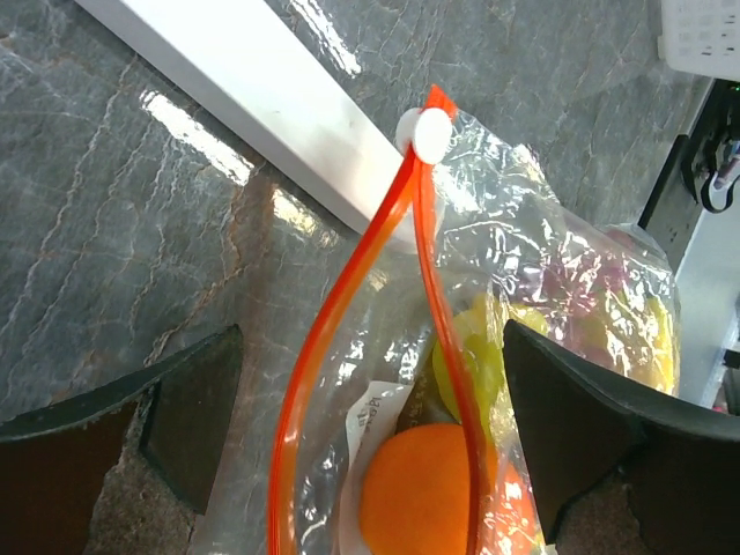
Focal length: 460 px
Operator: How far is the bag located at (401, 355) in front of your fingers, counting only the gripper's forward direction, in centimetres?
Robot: ~2.8cm
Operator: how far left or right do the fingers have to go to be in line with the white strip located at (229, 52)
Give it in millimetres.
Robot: 38mm left
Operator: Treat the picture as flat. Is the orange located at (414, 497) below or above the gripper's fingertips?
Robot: below
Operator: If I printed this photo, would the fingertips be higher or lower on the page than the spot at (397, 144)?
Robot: lower
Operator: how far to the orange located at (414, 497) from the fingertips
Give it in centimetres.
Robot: ~7.8cm
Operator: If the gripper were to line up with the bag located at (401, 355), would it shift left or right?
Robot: right
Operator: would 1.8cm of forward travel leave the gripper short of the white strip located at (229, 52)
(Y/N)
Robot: Y
